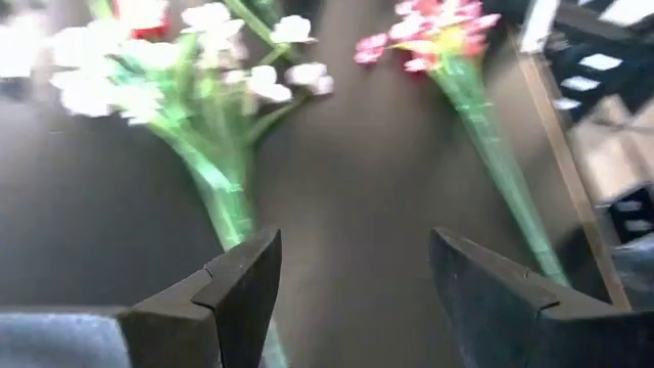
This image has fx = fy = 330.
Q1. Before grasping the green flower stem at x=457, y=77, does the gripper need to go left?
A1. no

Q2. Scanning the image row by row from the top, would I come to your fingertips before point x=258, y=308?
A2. yes

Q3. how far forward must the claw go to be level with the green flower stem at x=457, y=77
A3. 26.7 centimeters

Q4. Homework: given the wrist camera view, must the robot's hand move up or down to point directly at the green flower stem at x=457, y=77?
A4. up

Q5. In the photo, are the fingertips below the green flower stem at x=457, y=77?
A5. yes

